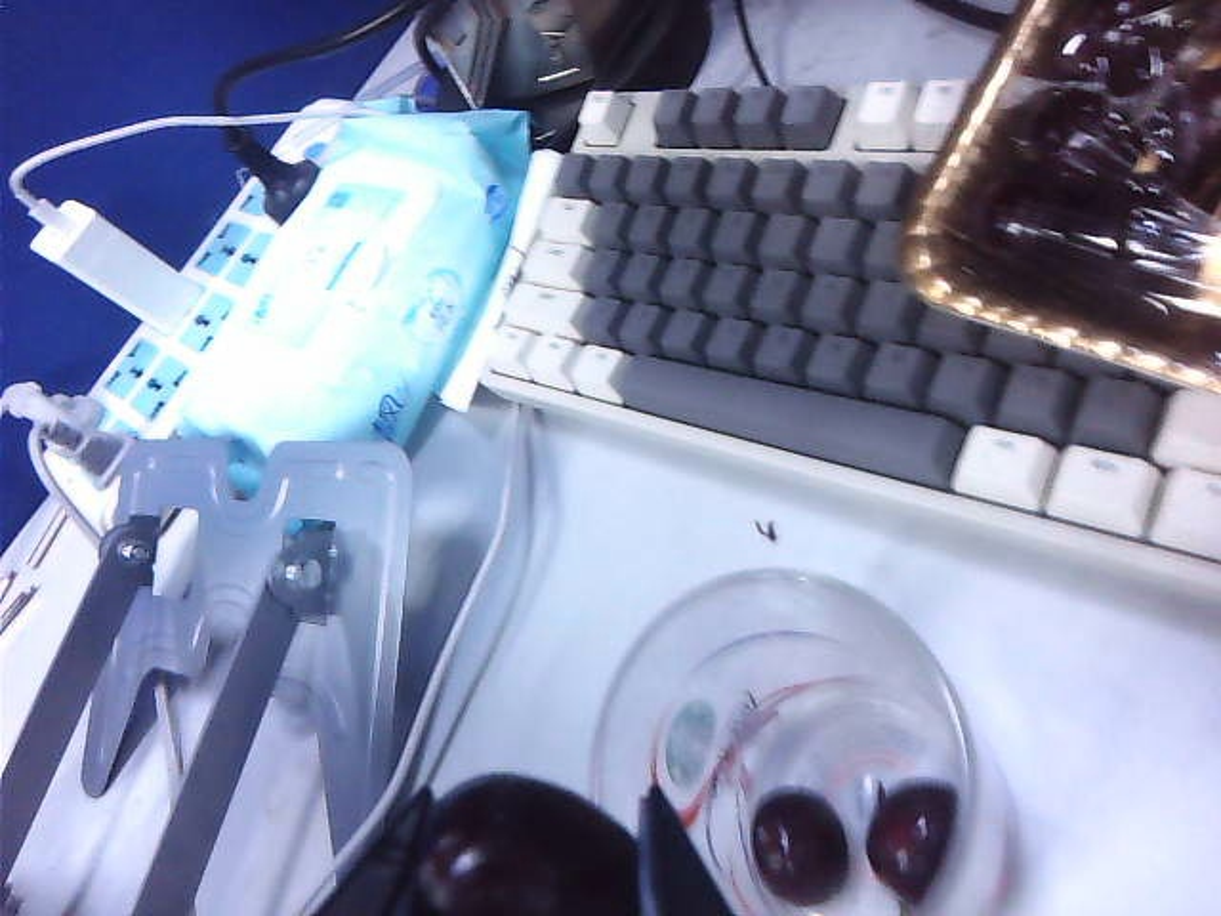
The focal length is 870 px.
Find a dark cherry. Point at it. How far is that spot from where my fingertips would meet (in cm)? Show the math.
Where the fingertips would meet: pixel (540, 793), depth ~ 9.6 cm
Dark cherry: pixel (798, 844), depth ~ 21.9 cm
Ahead = object depth - fingertip depth = 21.9 - 9.6 = 12.3 cm
Right of the fingertips ~ 5.3 cm
Down from the fingertips ~ 6.1 cm
Total distance = sqrt(ahead**2 + right**2 + down**2) = sqrt(12.3**2 + 5.3**2 + 6.1**2) = 14.7 cm
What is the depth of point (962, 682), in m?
0.246
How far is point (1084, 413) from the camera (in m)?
0.221
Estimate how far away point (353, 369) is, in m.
0.382
